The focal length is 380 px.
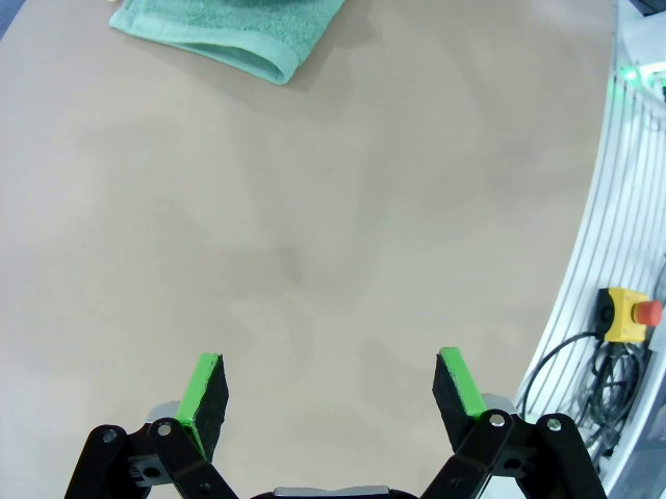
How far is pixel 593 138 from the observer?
310 millimetres

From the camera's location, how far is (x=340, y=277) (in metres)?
0.279

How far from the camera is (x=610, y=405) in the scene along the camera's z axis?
1.632 ft

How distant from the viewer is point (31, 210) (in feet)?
0.780

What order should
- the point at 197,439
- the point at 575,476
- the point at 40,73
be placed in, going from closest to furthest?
the point at 575,476 → the point at 197,439 → the point at 40,73

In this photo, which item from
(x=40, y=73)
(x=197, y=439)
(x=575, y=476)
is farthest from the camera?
(x=40, y=73)

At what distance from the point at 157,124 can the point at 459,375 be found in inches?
10.22

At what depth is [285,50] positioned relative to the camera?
26.1 cm

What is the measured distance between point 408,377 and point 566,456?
219 mm

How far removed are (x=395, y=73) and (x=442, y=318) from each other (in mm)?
202

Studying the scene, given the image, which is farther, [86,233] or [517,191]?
[517,191]

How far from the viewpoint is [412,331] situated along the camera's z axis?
29.1 cm

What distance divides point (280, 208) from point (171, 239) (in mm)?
84

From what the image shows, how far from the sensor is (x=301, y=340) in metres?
0.278

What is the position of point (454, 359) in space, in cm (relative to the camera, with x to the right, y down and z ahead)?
(4.3, 3.7, 12.6)

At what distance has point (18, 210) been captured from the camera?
23.5 centimetres

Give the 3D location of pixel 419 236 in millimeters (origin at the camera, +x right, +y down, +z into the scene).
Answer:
(68, -15, 287)

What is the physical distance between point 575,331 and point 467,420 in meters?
0.504

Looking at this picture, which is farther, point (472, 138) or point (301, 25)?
point (472, 138)

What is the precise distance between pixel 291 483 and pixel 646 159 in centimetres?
73.5

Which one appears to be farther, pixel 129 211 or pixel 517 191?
pixel 517 191

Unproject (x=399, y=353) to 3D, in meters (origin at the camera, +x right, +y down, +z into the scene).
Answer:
(0.053, 0.078, 0.290)

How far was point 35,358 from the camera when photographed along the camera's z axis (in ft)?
0.801
